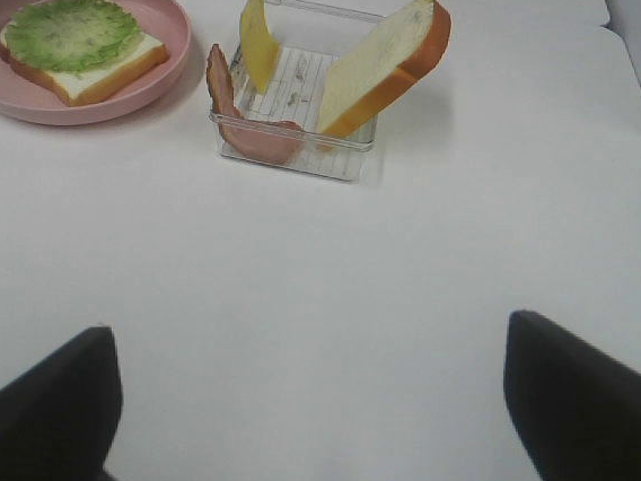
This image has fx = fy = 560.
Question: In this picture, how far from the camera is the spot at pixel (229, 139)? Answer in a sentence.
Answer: The distance from the camera to the spot at pixel (229, 139) is 45.7 cm.

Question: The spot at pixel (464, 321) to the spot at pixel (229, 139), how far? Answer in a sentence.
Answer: Between the spot at pixel (464, 321) and the spot at pixel (229, 139), the distance is 23.0 cm.

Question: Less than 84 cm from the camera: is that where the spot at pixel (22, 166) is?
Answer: yep

